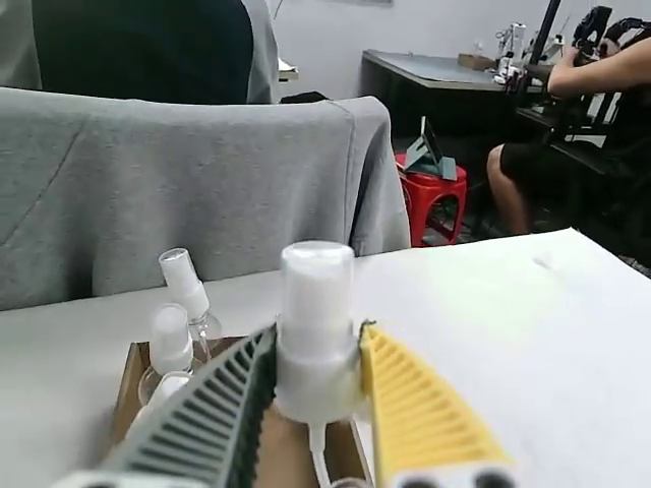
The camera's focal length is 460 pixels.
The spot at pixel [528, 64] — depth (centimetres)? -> 199.7 centimetres
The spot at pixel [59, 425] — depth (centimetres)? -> 33.7 centimetres
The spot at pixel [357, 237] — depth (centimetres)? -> 56.3 centimetres
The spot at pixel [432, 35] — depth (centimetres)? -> 230.8 centimetres
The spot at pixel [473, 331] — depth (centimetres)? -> 48.4 centimetres
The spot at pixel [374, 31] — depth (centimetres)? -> 219.3 centimetres
